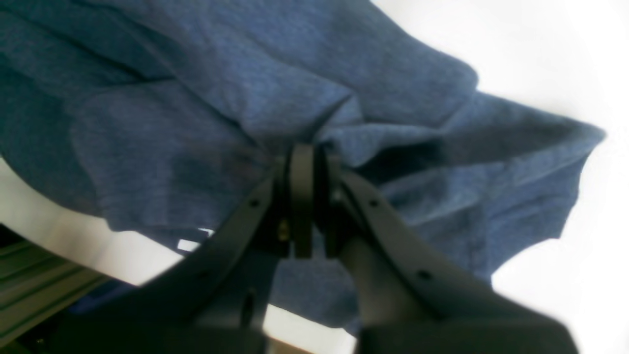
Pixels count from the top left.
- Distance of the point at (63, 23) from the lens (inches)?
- Estimated at 5.4 in.
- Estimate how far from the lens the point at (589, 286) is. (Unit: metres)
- Roughly 0.184 m.
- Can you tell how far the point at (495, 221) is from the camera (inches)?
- About 6.1 in.
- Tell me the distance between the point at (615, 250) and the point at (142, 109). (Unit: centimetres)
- 30.9 cm
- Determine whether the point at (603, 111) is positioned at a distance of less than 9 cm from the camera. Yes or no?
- No
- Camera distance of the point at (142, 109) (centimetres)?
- The point at (142, 109) sits about 13.9 cm away.
